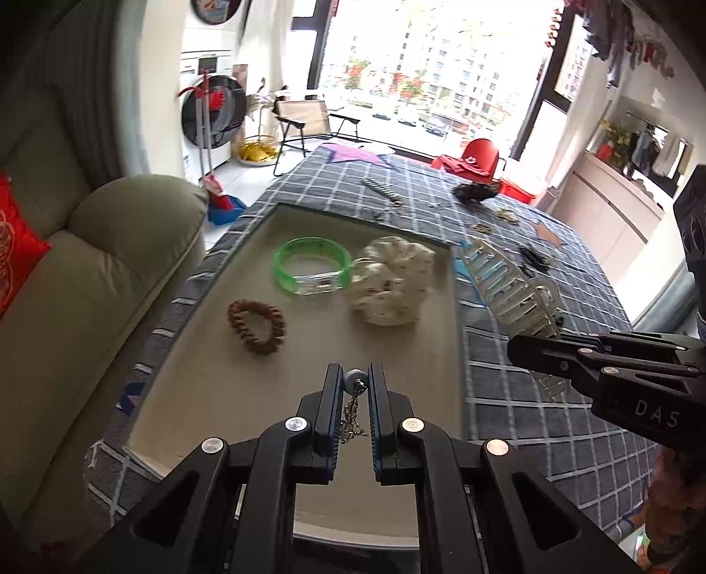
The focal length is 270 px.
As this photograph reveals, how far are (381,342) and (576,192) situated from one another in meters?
2.302

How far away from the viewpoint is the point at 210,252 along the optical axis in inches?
10.89

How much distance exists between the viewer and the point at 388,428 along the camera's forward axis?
79mm

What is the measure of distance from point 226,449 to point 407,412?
0.200ft

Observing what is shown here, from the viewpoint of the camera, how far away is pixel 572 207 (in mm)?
1547

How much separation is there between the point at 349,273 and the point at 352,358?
0.267ft

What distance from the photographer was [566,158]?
1.457 m

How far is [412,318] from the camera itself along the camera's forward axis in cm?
24.3

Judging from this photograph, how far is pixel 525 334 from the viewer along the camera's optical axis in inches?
5.21

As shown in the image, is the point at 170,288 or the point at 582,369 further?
the point at 170,288

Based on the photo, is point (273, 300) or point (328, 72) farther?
point (328, 72)

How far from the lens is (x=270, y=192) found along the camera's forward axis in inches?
14.83

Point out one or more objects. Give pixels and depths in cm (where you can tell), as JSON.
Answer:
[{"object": "sofa", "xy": [88, 283]}, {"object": "beige tray", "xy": [212, 380], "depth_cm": 17.7}, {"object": "brown coil hair tie", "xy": [256, 326]}, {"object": "white scrunchie", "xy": [393, 283], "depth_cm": 23.0}, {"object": "grey bead", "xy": [354, 381], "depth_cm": 12.2}, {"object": "green bangle", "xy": [311, 270]}]

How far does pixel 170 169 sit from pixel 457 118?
2.022 metres

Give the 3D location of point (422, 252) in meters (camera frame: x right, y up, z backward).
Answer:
(0.060, 0.045, -0.236)

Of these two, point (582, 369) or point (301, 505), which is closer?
point (582, 369)

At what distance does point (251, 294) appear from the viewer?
23.5 cm

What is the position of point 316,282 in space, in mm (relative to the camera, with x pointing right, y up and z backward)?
(-36, 18, -245)
